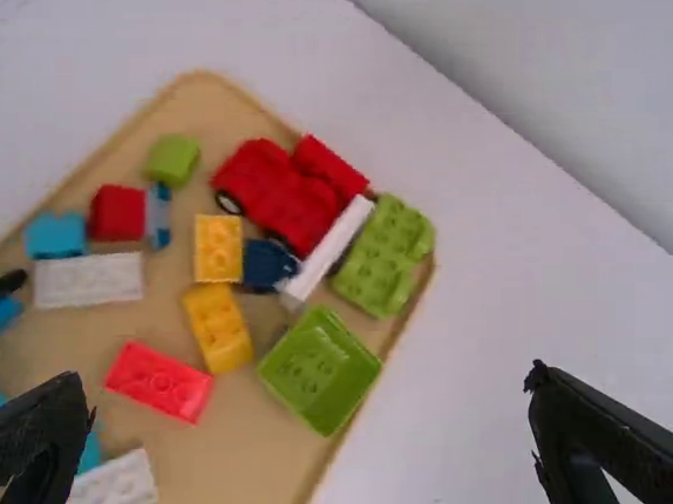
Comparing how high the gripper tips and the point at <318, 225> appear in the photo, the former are lower.
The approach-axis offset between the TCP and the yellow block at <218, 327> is 7 in.
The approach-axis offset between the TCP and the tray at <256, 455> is 6 in.
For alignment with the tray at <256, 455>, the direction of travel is left.
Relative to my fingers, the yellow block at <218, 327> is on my left.
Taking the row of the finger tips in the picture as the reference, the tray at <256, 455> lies below it.
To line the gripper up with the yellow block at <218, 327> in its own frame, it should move 2 in to the left and 5 in down.
